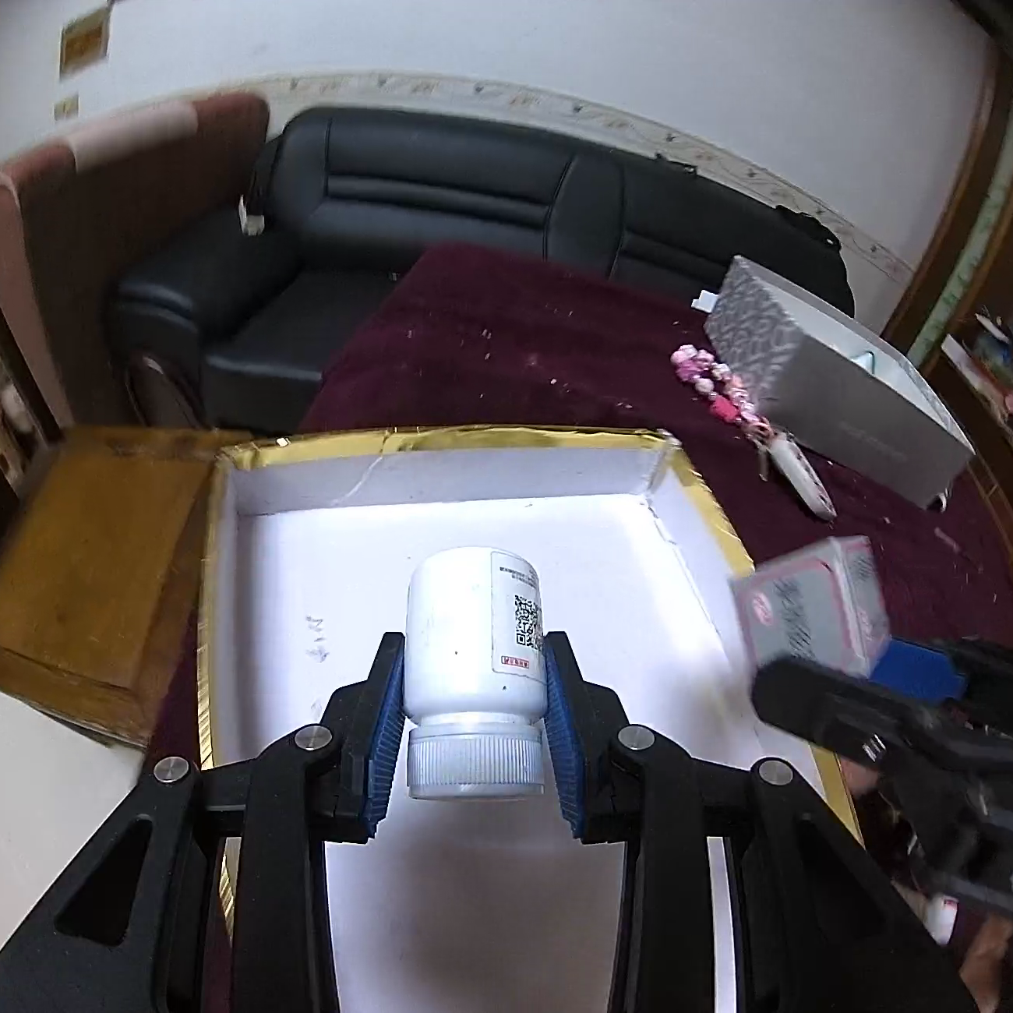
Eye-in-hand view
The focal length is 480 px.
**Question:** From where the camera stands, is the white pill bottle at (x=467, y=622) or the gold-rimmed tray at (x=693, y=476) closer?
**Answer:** the white pill bottle

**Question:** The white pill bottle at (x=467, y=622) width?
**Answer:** about 0.030 m

